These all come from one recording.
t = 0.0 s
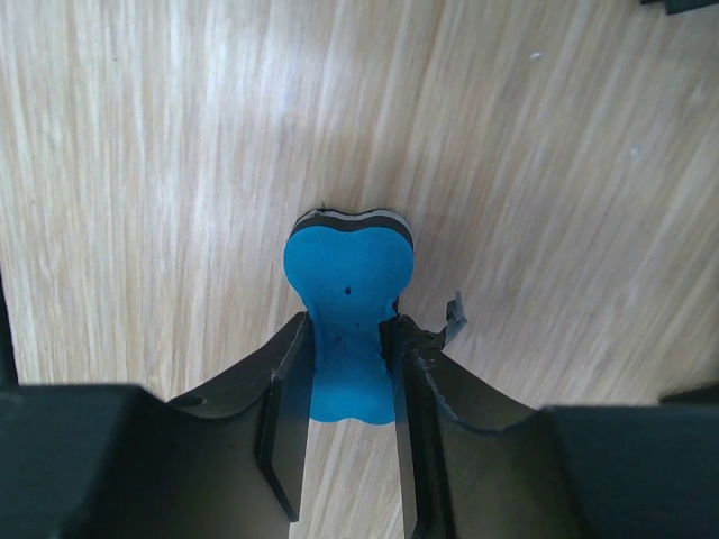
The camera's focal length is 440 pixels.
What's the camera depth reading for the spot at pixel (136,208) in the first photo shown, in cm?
The camera's distance to the spot at pixel (136,208) in the first photo shown comes out to 14.3 cm.
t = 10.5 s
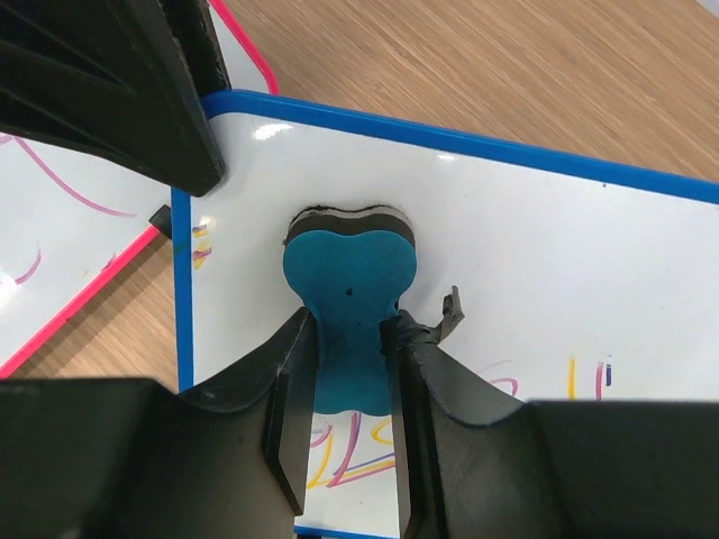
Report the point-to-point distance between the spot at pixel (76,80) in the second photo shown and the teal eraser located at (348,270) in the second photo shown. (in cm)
The 3D distance between the spot at pixel (76,80) in the second photo shown and the teal eraser located at (348,270) in the second photo shown comes to 7.7 cm.
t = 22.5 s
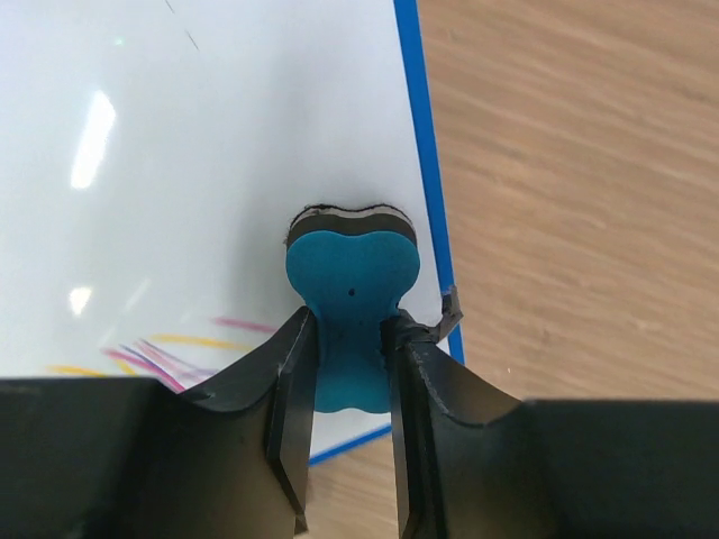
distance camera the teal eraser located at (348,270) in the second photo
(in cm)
The camera is separated from the teal eraser located at (348,270) in the second photo by 12.4 cm.
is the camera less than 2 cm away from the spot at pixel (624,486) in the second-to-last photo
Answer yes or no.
No
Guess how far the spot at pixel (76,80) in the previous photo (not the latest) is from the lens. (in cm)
Along the camera's viewing axis, the spot at pixel (76,80) in the previous photo (not the latest) is 9.3 cm out.
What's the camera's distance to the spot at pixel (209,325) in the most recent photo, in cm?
The depth of the spot at pixel (209,325) in the most recent photo is 14.7 cm.
